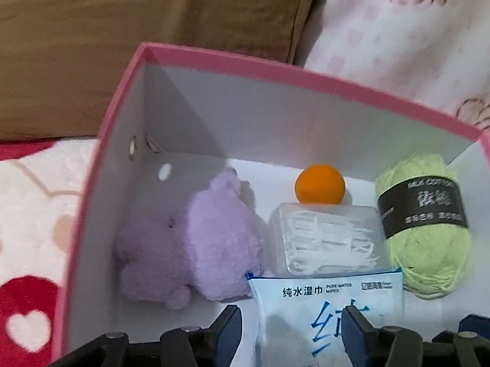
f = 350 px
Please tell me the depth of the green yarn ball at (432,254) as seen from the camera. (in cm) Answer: Approx. 24.3 cm.
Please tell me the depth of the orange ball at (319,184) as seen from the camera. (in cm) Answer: Approx. 26.5 cm.
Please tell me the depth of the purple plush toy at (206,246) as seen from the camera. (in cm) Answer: Approx. 21.5 cm.
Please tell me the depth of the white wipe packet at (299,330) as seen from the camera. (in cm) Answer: Approx. 21.8 cm.
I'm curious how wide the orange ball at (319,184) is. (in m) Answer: Approx. 0.040 m.
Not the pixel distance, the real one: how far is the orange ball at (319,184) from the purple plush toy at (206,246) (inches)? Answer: Approx. 4.0 in.
